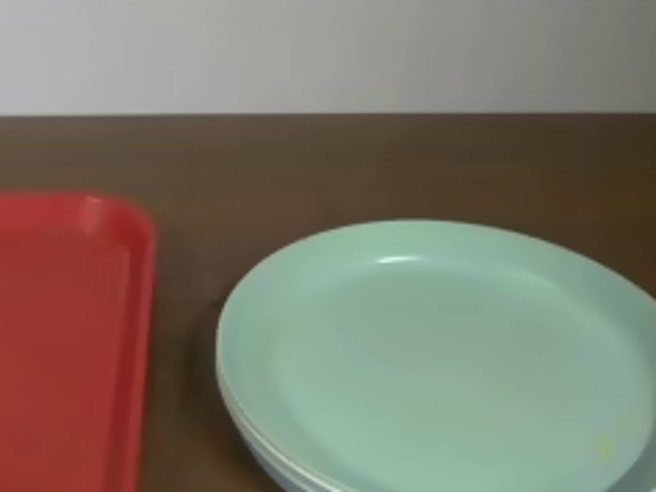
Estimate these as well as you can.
Distance of pixel (x=513, y=468) from the lens?
A) 14 inches B) 27 inches
A
Which would the camera see as farther away: pixel (x=538, y=51) or pixel (x=590, y=443)?
A) pixel (x=538, y=51) B) pixel (x=590, y=443)
A
camera to pixel (x=530, y=87) distance pls
A) 12 inches B) 6 inches C) 55 inches D) 26 inches
D
Estimate depth: pixel (x=582, y=377).
A) 113 inches B) 58 inches C) 30 inches D) 15 inches
D
the depth at pixel (x=303, y=418)?
A) 14 inches B) 24 inches
A
For this image, determine the depth of pixel (x=297, y=98).
A) 51 inches B) 216 inches C) 25 inches D) 105 inches
C
